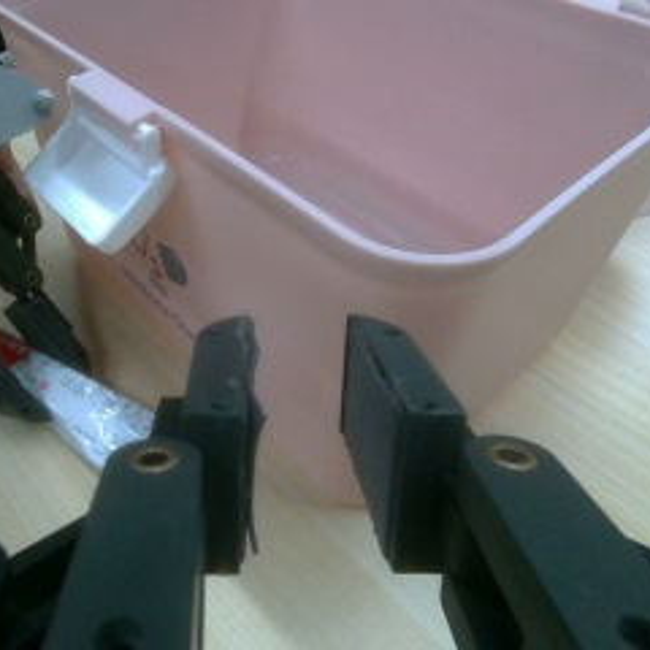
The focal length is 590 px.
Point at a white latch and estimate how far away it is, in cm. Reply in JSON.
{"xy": [106, 169], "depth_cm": 17.1}
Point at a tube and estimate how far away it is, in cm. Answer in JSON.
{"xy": [90, 404], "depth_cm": 23.0}
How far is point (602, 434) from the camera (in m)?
0.237
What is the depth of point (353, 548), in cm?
20.8
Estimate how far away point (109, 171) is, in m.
0.170
